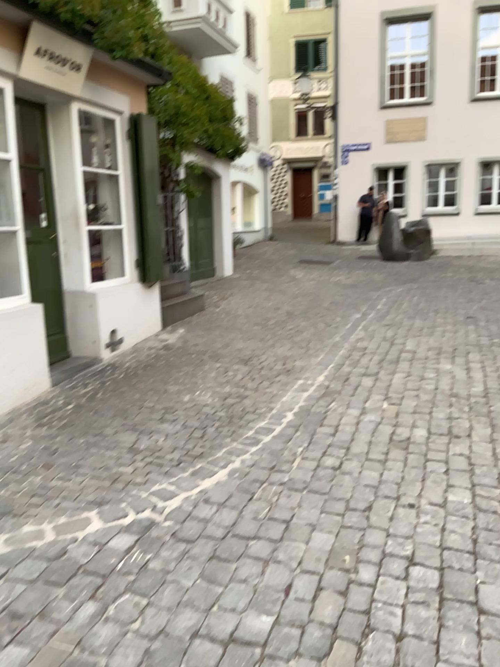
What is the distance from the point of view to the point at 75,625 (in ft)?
6.57

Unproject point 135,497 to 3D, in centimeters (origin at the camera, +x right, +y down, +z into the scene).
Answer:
(-59, 84, 285)

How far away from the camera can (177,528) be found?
2.57 metres

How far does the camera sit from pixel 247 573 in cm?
226

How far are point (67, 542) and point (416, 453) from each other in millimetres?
1985

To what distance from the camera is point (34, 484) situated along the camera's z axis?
3.00 metres

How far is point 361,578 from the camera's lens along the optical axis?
2.20 metres

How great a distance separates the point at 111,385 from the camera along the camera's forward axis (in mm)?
4586

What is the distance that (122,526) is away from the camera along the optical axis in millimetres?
2594

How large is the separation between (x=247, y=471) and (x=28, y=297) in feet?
8.44

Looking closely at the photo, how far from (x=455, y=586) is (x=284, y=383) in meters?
2.67

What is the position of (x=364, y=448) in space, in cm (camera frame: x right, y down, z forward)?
(69, 71, 340)

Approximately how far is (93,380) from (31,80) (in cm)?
238

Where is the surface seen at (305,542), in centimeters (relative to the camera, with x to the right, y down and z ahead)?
(24, 92, 246)

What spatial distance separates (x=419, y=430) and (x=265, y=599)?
6.27ft

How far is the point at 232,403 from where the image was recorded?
13.8 ft

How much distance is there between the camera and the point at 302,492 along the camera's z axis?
113 inches

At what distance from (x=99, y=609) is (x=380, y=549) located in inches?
45.6
